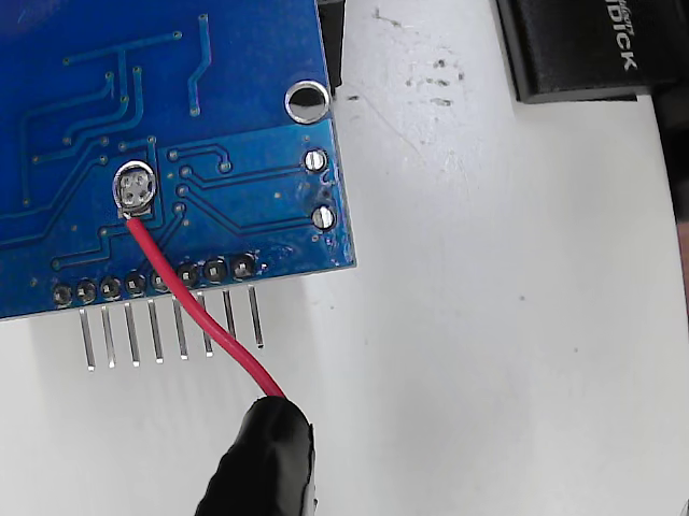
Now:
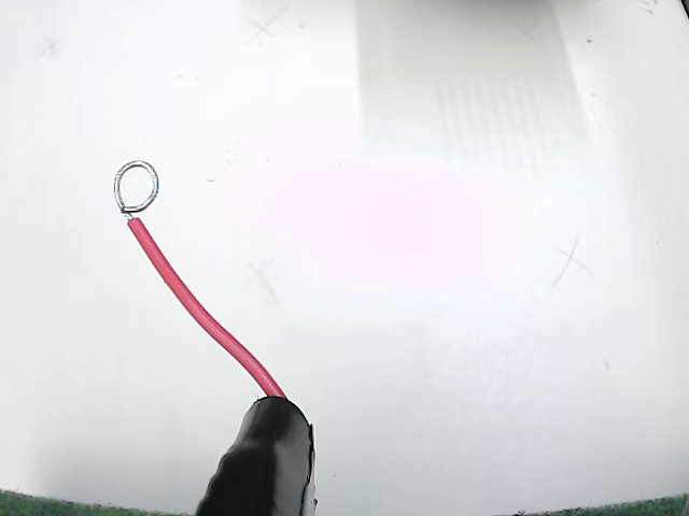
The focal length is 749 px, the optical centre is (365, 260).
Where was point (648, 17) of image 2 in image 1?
[437, 112]
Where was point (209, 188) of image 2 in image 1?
out of view
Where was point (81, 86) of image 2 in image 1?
out of view
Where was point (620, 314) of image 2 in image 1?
out of view
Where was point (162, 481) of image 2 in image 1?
out of view
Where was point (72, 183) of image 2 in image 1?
out of view
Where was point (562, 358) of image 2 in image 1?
out of view
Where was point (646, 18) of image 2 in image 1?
[433, 115]
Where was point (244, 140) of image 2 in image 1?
out of view
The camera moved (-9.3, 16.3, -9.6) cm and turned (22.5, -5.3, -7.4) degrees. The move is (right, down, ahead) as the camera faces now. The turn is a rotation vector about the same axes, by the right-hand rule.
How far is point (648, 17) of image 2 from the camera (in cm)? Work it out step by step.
In image 1: (437, 112)
Lens distortion: too large to triangulate
Depth ≈ 31.3 cm
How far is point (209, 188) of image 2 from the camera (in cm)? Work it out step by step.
In image 1: out of view, so can't triangulate
Depth ≈ 27.6 cm
